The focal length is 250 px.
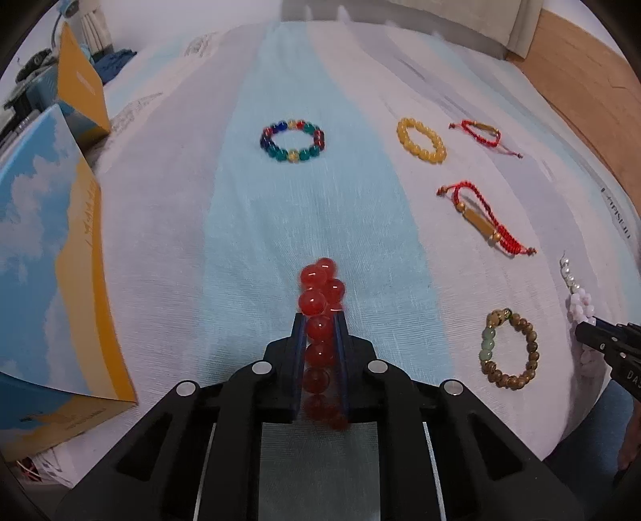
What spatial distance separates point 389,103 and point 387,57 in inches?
14.80

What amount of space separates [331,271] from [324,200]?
0.201ft

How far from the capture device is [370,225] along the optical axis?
163mm

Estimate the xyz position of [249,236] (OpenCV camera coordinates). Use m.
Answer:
(-0.045, -0.017, 0.155)

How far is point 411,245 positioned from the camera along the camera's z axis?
6.19 inches

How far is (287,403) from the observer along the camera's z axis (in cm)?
6.3

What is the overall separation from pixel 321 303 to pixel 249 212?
88mm

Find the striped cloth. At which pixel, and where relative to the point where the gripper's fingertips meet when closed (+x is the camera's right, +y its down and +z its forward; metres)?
[240, 241], offset (-0.050, -0.049, 0.023)

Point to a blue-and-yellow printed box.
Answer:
(48, 281)

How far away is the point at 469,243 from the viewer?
16.1 cm

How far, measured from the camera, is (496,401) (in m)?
0.107

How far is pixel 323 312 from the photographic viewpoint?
11.7 cm

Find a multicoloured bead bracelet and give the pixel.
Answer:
[293,140]

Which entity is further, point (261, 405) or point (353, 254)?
point (353, 254)

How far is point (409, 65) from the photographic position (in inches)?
17.18

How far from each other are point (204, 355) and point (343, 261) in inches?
3.90

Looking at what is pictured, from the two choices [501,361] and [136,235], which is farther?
[136,235]

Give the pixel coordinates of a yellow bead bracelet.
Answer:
[421, 140]

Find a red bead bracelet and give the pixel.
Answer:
(321,305)

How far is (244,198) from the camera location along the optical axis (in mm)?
170

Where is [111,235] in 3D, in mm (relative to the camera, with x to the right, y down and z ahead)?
(-171, -23, 149)

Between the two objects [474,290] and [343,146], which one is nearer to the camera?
[474,290]
